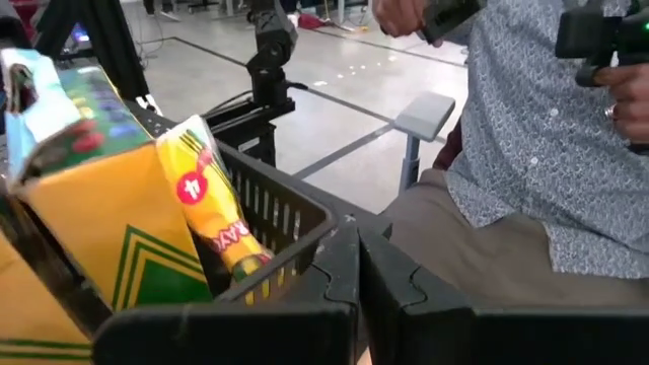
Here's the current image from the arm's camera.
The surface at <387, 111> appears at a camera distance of 259 cm.
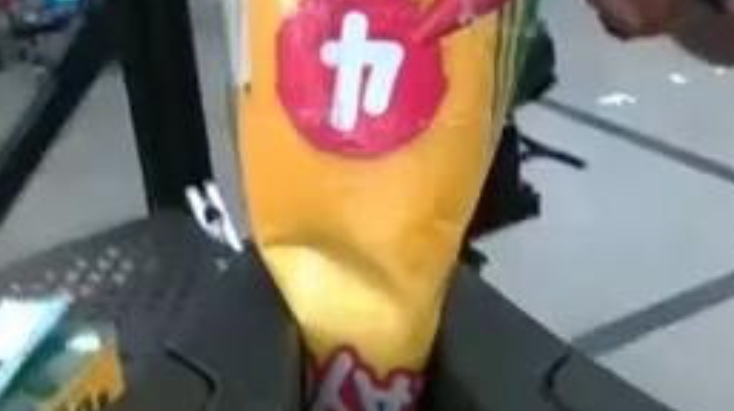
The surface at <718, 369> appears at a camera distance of 207 cm.
